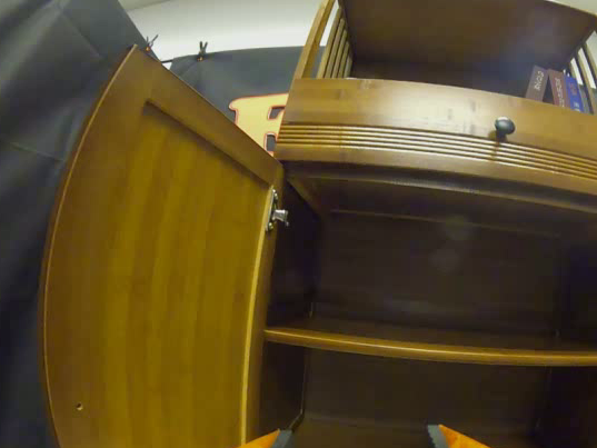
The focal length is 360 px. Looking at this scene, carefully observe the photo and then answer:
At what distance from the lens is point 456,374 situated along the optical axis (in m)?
0.651

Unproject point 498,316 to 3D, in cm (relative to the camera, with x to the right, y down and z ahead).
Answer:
(43.1, 21.9, 65.6)

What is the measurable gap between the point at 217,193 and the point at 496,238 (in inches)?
23.70

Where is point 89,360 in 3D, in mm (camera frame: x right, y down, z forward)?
(-143, 93, 190)

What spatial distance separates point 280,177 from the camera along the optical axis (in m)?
0.467

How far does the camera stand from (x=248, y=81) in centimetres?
117.0

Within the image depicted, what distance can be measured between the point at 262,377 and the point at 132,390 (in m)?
0.245

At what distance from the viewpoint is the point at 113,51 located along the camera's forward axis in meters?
0.942

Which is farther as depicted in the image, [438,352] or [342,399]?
[342,399]

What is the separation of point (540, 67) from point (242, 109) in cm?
90.1

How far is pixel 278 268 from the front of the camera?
49.3 centimetres

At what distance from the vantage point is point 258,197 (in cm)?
43.2

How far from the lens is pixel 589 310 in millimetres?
490

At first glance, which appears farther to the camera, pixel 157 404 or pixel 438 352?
pixel 438 352

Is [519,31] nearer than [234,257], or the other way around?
[234,257]

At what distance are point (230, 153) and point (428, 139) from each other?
0.247 meters

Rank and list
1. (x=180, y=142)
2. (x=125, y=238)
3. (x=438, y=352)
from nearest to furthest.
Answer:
1. (x=125, y=238)
2. (x=180, y=142)
3. (x=438, y=352)

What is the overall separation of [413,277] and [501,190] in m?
0.366

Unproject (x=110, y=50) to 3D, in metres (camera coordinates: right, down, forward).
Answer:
(-0.637, -0.665, 0.923)

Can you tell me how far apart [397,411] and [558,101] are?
870 mm

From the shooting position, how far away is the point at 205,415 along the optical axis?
31.4 centimetres

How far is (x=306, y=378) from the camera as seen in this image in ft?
2.375

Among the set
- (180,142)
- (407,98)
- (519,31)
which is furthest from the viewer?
(519,31)
